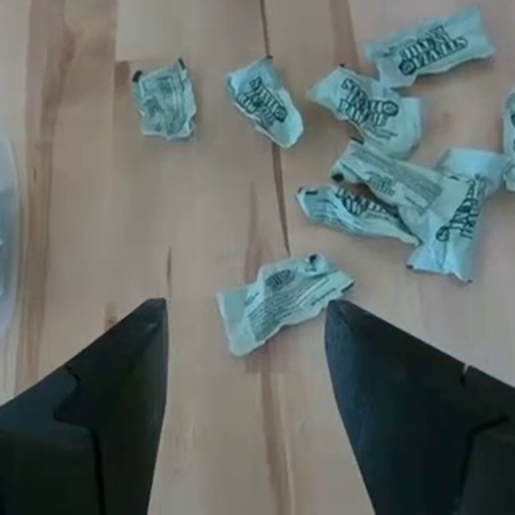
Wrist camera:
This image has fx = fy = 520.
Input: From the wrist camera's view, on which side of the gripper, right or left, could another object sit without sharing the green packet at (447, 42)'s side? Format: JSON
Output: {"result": "left"}
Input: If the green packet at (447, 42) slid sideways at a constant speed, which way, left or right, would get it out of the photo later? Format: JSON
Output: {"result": "left"}
